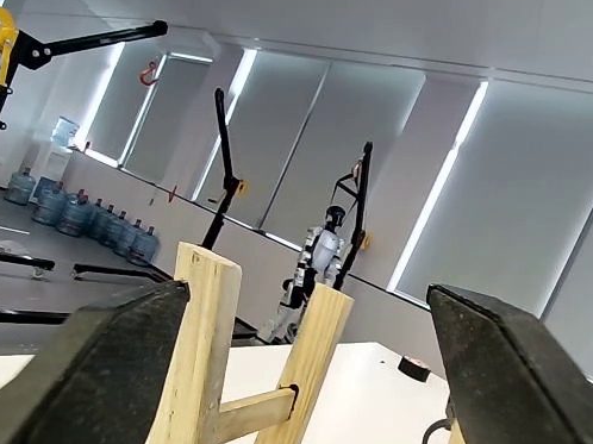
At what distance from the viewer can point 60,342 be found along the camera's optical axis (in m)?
0.062

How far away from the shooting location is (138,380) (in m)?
0.073

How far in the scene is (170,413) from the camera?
14.4cm

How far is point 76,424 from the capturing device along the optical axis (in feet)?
0.182

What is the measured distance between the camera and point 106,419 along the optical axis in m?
0.063

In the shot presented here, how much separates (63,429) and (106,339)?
1.5 cm

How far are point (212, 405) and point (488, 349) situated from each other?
11.7 centimetres

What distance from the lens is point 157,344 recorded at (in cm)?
8.2

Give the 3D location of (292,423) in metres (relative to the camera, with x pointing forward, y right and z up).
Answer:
(0.211, -0.003, -0.124)

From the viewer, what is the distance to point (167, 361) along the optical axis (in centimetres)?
8.6

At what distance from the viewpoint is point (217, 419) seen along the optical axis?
0.149 meters

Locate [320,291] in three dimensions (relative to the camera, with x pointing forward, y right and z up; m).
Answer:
(0.224, 0.015, -0.044)

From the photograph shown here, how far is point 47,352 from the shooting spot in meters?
0.060

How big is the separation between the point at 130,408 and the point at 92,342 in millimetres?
18

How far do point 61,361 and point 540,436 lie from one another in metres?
0.075

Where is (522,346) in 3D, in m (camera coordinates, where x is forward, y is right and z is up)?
(0.058, 0.039, -0.021)
